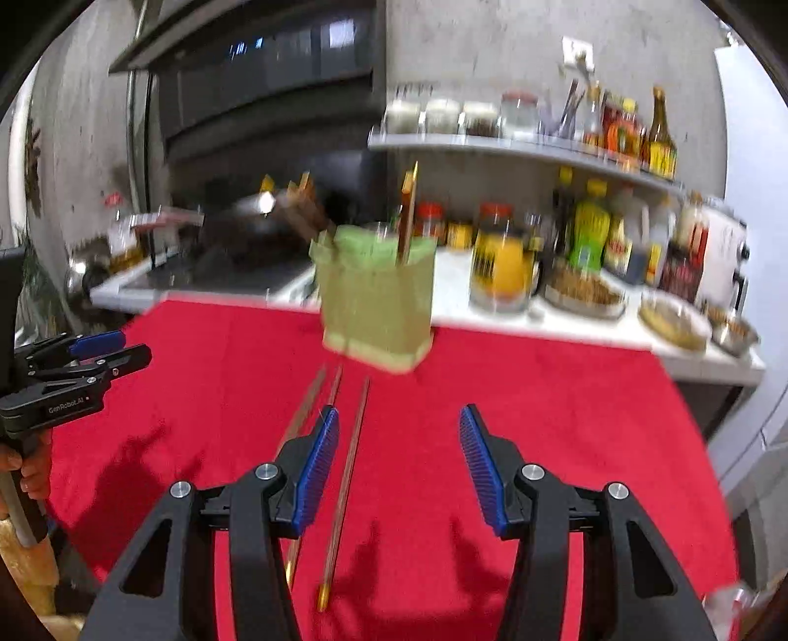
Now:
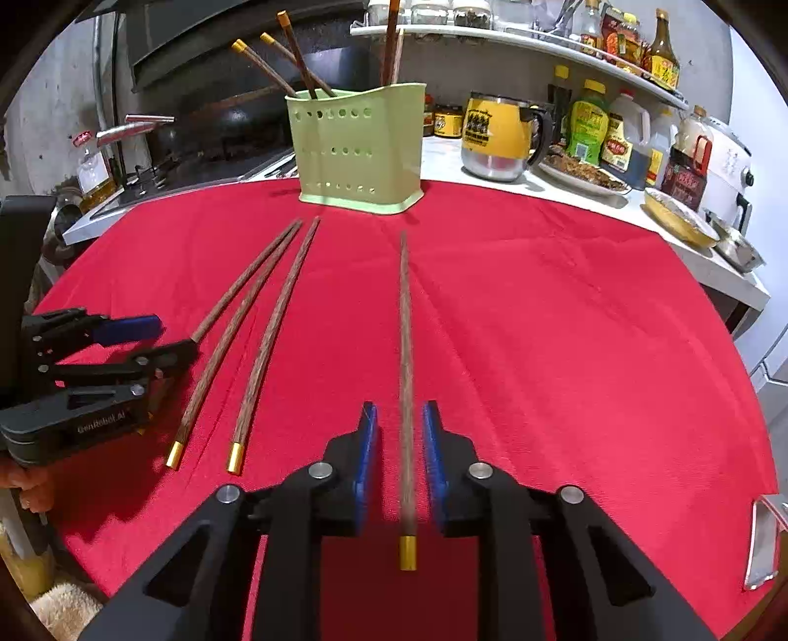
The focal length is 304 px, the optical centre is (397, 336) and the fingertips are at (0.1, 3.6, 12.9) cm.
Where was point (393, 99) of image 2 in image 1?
[406, 279]
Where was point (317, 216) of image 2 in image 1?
[340, 366]
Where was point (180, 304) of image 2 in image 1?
[220, 438]
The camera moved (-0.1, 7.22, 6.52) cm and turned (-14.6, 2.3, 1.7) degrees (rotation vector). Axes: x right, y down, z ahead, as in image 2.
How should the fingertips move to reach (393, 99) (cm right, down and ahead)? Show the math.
Same point in image 1: (406, 279)
Lens distortion: too large to triangulate
Depth by eye ≈ 20.9 cm
Right of the camera ≈ -0.4 cm
Down from the camera ≈ -21.0 cm
From the fingertips = (right, down, depth) − fingertips = (-0.4, -21.0, 20.9) − (0.1, 3.6, 12.9) = (-0.5, -24.6, 8.0) cm
Between the fingers? no
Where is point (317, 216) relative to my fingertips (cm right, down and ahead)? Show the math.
Same point in image 1: (340, 366)
Lens distortion: too large to triangulate
Depth by eye ≈ 29.6 cm
Right of the camera ≈ -8.4 cm
Down from the camera ≈ -12.8 cm
From the fingertips = (right, down, depth) − fingertips = (-8.4, -12.8, 29.6) − (0.1, 3.6, 12.9) = (-8.5, -16.4, 16.7) cm
Between the fingers? no
